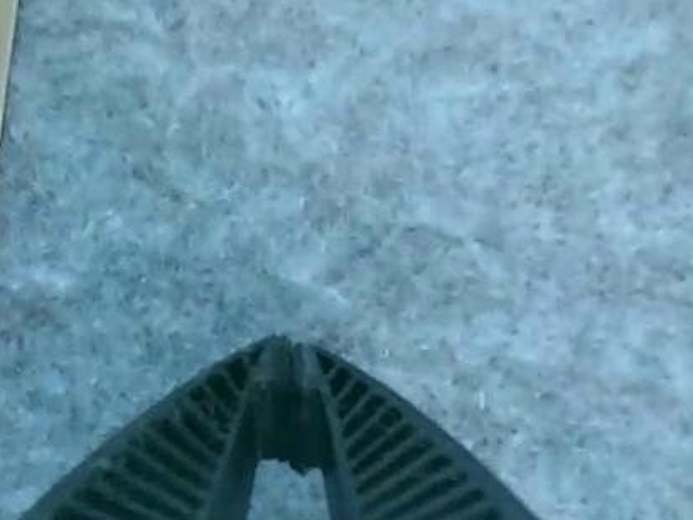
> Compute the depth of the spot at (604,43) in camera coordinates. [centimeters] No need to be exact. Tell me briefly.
From the lens, the spot at (604,43) is about 13 centimeters away.
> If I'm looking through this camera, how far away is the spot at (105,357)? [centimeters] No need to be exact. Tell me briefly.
The spot at (105,357) lies at roughly 14 centimeters from the camera.
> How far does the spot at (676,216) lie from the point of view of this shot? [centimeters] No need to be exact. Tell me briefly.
The spot at (676,216) has a depth from the camera of 13 centimeters.
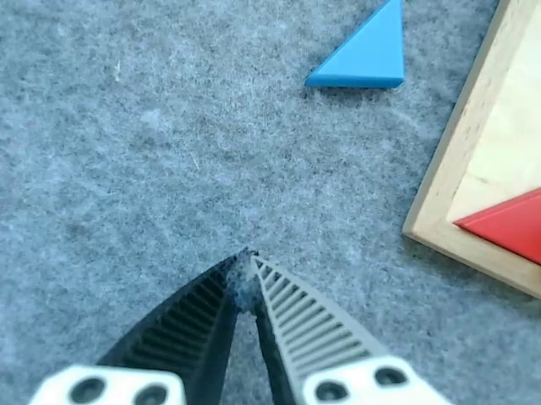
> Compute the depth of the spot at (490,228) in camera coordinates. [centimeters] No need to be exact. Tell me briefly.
From the lens, the spot at (490,228) is about 13 centimeters away.
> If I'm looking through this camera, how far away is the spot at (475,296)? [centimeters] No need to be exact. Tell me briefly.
The spot at (475,296) lies at roughly 14 centimeters from the camera.
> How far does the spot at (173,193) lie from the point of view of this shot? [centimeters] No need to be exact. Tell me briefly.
The spot at (173,193) has a depth from the camera of 13 centimeters.
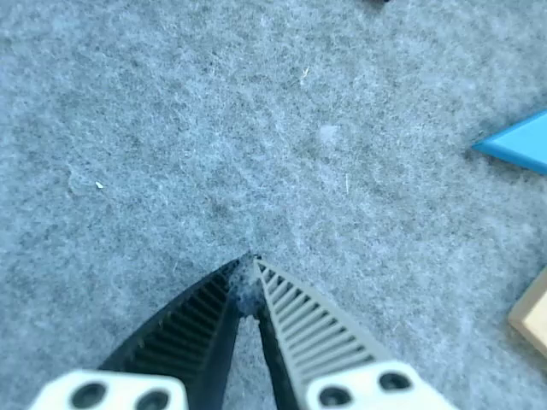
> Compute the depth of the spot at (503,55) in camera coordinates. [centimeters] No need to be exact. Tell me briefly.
From the lens, the spot at (503,55) is about 14 centimeters away.
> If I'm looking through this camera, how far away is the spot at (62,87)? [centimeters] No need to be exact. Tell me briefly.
The spot at (62,87) lies at roughly 13 centimeters from the camera.
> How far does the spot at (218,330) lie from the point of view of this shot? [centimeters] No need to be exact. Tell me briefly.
The spot at (218,330) has a depth from the camera of 9 centimeters.
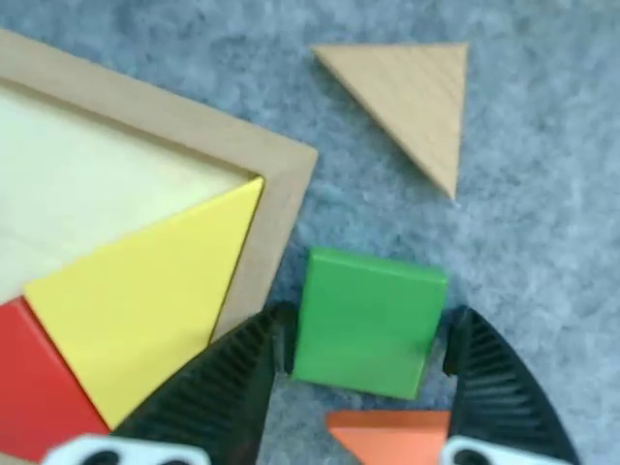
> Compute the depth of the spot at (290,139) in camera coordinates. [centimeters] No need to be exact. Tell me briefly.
From the lens, the spot at (290,139) is about 10 centimeters away.
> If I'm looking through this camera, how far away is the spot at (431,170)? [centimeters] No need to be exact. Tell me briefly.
The spot at (431,170) lies at roughly 10 centimeters from the camera.
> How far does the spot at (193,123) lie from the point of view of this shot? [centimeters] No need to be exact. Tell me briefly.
The spot at (193,123) has a depth from the camera of 10 centimeters.
